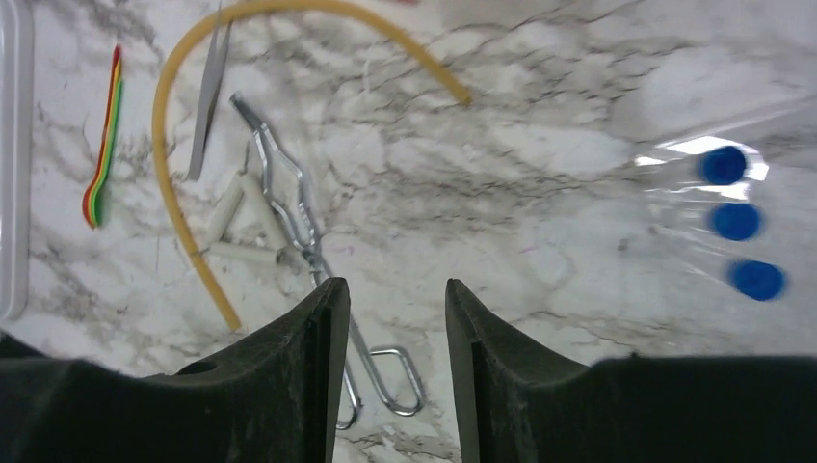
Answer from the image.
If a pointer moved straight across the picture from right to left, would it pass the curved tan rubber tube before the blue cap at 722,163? No.
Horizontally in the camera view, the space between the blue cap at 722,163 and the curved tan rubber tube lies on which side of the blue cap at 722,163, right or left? Left.
